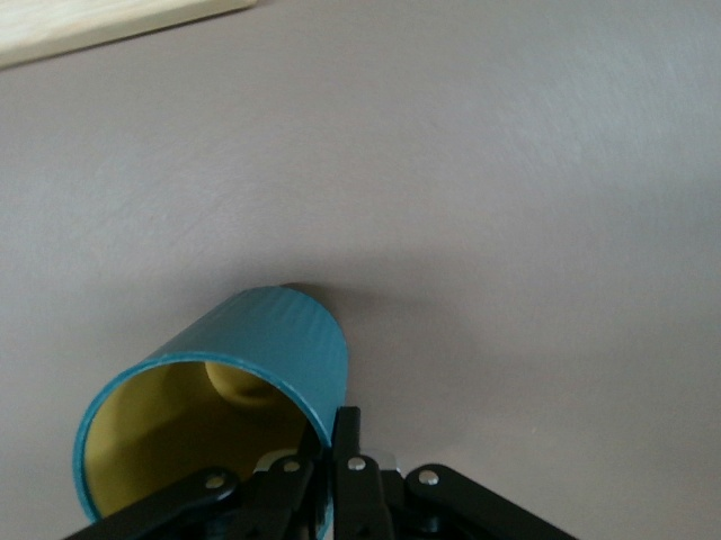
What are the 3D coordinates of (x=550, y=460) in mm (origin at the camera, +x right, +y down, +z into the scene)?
(94, 95, 217)

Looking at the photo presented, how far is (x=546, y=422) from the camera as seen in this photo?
0.702 feet

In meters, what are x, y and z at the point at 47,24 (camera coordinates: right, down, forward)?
(-0.149, -0.117, 0.205)

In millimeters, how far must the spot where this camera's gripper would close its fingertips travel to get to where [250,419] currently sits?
72

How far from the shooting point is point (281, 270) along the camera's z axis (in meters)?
0.222

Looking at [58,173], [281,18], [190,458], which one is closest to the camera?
[190,458]

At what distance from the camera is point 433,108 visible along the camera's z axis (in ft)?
0.656

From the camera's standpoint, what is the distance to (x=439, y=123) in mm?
201

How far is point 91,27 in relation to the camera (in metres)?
0.206

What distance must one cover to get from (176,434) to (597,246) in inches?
8.06

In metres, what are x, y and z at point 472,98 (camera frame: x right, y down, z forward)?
(0.050, -0.079, 0.197)

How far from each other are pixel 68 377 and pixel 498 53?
0.283m

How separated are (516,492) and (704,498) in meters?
0.087

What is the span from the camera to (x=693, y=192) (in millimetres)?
189

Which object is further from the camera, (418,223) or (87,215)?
(87,215)

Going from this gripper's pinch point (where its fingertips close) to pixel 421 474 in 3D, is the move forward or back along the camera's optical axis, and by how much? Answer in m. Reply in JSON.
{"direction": "back", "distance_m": 0.053}

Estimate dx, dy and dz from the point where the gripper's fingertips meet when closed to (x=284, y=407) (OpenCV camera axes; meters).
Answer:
(-0.029, 0.010, 0.058)

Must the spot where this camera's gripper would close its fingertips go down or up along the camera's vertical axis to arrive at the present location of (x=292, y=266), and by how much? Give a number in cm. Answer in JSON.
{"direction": "up", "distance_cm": 6.3}

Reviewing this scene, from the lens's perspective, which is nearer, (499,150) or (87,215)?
(499,150)

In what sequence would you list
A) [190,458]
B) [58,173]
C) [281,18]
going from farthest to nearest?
[58,173] → [281,18] → [190,458]

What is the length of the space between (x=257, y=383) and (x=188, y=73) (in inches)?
6.26

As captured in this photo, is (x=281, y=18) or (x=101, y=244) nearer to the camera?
(x=281, y=18)

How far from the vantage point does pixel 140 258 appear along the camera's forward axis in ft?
0.764

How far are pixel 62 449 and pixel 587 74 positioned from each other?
1.120ft

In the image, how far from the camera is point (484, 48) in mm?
193

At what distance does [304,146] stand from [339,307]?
81 millimetres

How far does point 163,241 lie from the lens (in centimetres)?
23.0
